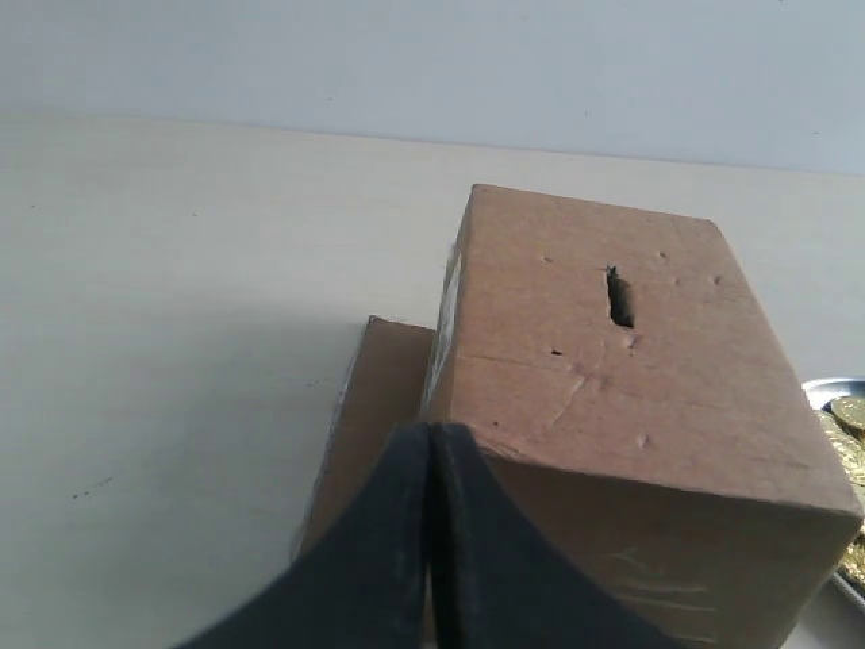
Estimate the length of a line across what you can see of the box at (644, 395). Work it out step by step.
Real span: about 20.8 cm
Edges: (464, 217), (827, 576)
Span in the image = sqrt((827 - 464)^2 + (576 - 217)^2) = 511 px
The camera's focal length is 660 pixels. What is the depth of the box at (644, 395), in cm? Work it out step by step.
Depth = focal length * real span / span in the image = 660 * 20.8 / 511 = 26.9 cm
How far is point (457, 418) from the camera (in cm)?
21.9
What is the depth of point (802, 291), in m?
0.528
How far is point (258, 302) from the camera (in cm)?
43.7
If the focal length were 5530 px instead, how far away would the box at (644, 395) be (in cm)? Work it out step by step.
Depth = focal length * real span / span in the image = 5530 * 20.8 / 511 = 225.1 cm
